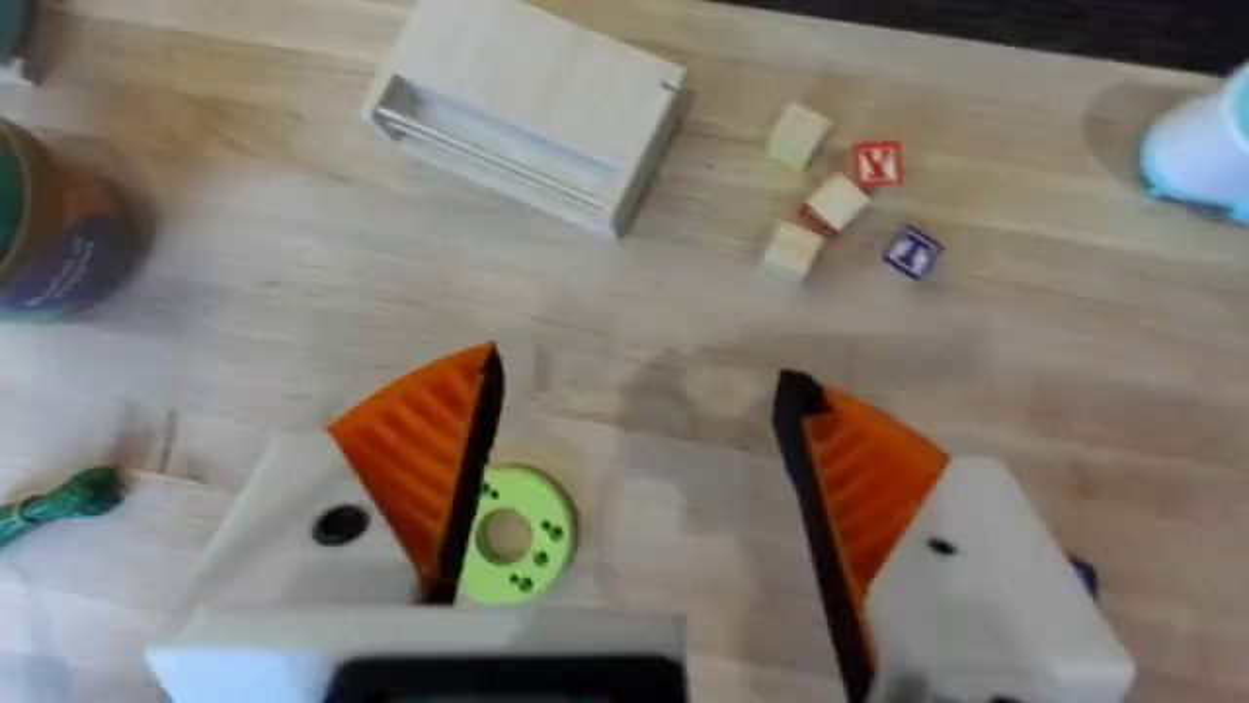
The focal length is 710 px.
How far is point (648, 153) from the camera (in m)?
0.461
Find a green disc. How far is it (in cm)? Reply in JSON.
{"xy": [512, 537], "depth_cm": 47.3}
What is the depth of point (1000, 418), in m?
0.472
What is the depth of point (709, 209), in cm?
49.9
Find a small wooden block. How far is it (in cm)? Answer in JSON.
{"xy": [877, 165], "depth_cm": 46.4}
